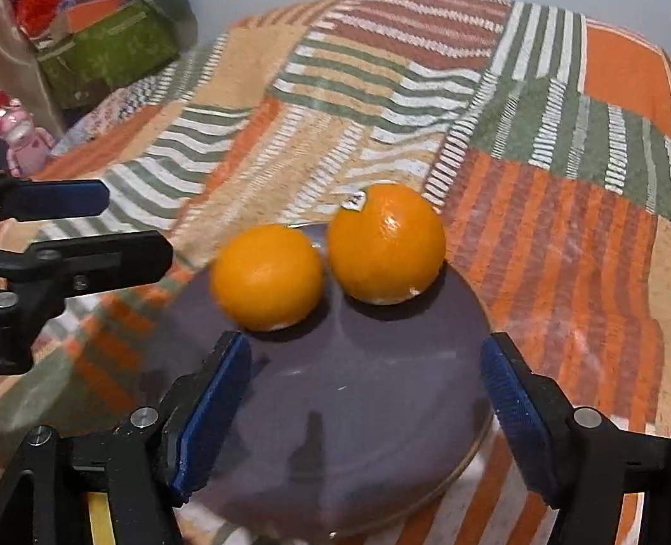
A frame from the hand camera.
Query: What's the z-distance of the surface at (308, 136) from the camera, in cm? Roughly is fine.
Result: About 34 cm.
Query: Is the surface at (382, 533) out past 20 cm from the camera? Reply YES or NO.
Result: NO
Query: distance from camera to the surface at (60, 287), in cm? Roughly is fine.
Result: Approximately 9 cm.
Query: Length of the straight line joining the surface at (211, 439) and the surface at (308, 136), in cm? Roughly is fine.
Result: Estimated: 30 cm.
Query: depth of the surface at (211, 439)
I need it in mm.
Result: I'd estimate 82 mm.
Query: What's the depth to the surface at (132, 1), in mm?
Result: Roughly 1067 mm from the viewpoint.
